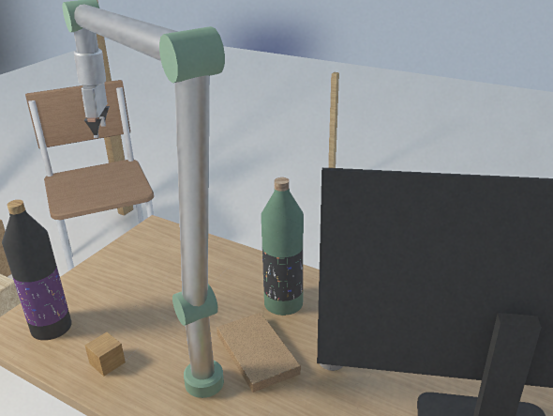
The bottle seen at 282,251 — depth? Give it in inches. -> 47.4 inches.
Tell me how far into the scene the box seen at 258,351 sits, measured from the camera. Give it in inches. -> 45.6 inches.
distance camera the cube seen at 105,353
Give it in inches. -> 44.1 inches.
